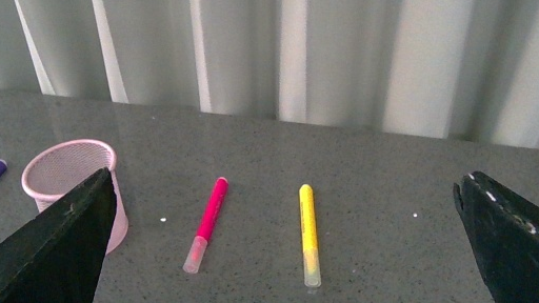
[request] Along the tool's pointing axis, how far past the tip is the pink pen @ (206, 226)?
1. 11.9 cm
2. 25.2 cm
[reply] 2
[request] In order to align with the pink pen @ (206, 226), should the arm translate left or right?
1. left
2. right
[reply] 1
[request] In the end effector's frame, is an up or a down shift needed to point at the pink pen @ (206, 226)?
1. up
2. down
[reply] 2
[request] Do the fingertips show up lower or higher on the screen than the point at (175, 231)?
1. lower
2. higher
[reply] 2
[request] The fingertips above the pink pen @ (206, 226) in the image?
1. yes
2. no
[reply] 1
